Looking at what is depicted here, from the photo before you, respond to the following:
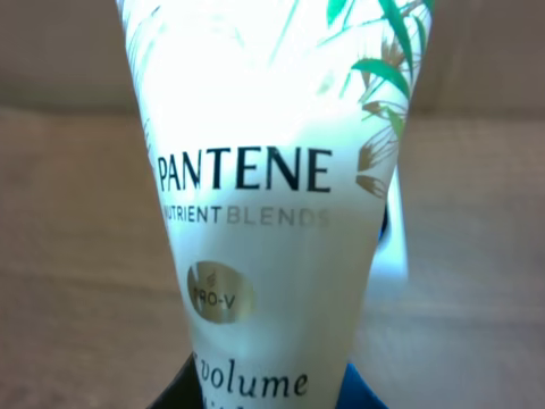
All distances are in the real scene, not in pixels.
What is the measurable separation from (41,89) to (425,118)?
1.176 ft

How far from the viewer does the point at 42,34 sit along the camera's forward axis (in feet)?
0.932

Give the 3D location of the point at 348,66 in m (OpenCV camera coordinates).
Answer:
(0.013, -0.023, 0.062)

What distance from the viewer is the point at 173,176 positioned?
0.066 meters

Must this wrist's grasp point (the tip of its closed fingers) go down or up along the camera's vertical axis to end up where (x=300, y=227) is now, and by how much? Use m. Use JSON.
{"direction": "up", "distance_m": 0.031}

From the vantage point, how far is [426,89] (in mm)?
286

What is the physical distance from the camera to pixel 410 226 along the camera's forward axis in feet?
0.918

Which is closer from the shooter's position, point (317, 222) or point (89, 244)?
point (317, 222)

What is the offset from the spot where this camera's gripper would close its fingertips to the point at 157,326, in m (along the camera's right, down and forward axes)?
(-0.090, 0.062, 0.195)

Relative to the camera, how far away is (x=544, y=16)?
217mm

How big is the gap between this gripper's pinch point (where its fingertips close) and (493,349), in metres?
0.218

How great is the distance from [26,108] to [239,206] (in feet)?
1.419

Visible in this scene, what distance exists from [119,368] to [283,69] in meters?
0.295

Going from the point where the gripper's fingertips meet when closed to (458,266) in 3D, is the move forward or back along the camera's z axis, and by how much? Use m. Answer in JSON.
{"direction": "forward", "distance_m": 0.169}

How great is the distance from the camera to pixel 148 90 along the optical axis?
69mm

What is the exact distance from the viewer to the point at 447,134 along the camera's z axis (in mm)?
299

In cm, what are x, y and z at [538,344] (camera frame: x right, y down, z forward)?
(17.3, 9.1, 24.0)

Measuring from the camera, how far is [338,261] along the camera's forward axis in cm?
6.4

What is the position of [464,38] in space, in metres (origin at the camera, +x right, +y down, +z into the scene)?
(0.124, -0.107, 0.237)

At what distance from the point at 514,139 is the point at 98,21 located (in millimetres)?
327

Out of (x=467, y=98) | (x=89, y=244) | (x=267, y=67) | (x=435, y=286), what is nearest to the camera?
(x=267, y=67)

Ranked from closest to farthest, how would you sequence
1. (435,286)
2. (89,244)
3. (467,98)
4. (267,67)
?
(267,67) < (435,286) < (467,98) < (89,244)

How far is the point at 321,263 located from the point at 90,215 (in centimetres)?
32.5

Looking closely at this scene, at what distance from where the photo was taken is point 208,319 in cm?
6.4

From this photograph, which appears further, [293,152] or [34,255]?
[34,255]
